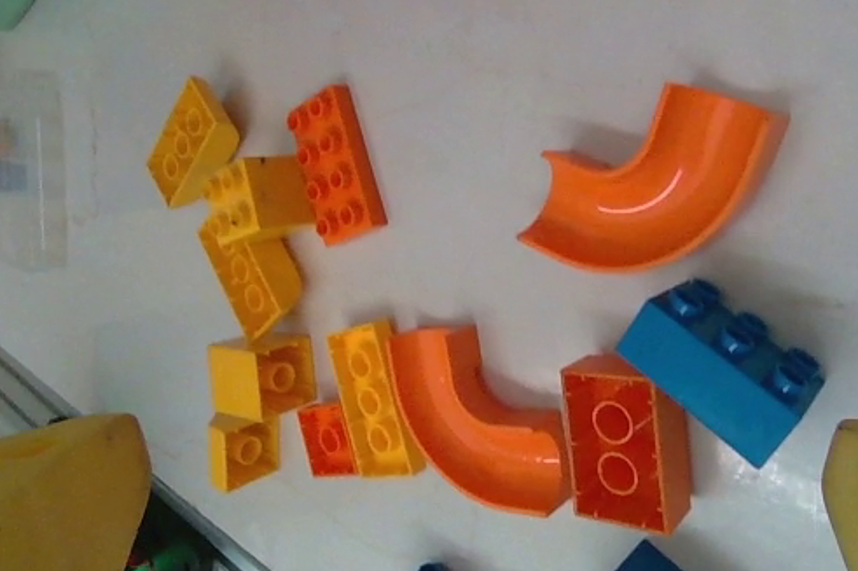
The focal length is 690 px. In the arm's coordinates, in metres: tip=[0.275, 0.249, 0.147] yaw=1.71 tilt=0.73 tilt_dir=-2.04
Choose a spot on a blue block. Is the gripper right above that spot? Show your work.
Blue block: at (712, 355)
Spot straight below the gripper: (753, 294)
Offset right in the picture ≈ -0.002 m
Offset up in the picture ≈ -0.011 m
Picture right, in the arm's axes = (cos(yaw), sin(yaw)) = (cos(1.71), sin(1.71)) = (-0.139, 0.990)
Picture up, in the arm's axes = (-sin(yaw), cos(yaw)) = (-0.990, -0.139)
Move = offset right · picture right + offset up · picture up = -0.002 · (-0.139, 0.990) + (-0.011) · (-0.990, -0.139) = (0.011, 0.000) m
Target = tip + move = (0.275, 0.249) + (0.011, 0.000) = (0.286, 0.249) m
Distance to move = √(0.011² + 0.000²) = 0.011 m
Lined up (within 0.02 m)? 0.011 < 0.02, so yes
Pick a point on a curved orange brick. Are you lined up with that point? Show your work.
Curved orange brick: at (502, 454)
Spot straight below the gripper: (753, 294)
Offset right in the picture ≈ -0.083 m
Offset up in the picture ≈ -0.069 m
Picture right, in the arm's axes = (cos(yaw), sin(yaw)) = (cos(1.71), sin(1.71)) = (-0.139, 0.990)
Picture up, in the arm's axes = (-sin(yaw), cos(yaw)) = (-0.990, -0.139)
Move = offset right · picture right + offset up · picture up = -0.083 · (-0.139, 0.990) + (-0.069) · (-0.990, -0.139) = (0.080, -0.073) m
Target = tip + move = (0.275, 0.249) + (0.080, -0.073) = (0.355, 0.176) m
Distance to move = √(0.080² + (-0.073)²) = 0.108 m
Lined up (within 0.02 m)? 0.108 ≥ 0.02, so no
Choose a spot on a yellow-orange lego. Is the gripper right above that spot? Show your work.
Yellow-orange lego: at (198, 140)
Spot straight below the gripper: (753, 294)
Offset right in the picture ≈ -0.257 m
Offset up in the picture ≈ 0.046 m
Picture right, in the arm's axes = (cos(yaw), sin(yaw)) = (cos(1.71), sin(1.71)) = (-0.139, 0.990)
Picture up, in the arm's axes = (-sin(yaw), cos(yaw)) = (-0.990, -0.139)
Move = offset right · picture right + offset up · picture up = -0.257 · (-0.139, 0.990) + 0.046 · (-0.990, -0.139) = (-0.010, -0.261) m
Target = tip + move = (0.275, 0.249) + (-0.010, -0.261) = (0.265, -0.012) m
Distance to move = √((-0.010)² + (-0.261)²) = 0.261 m
Lined up (within 0.02 m)? 0.261 ≥ 0.02, so no
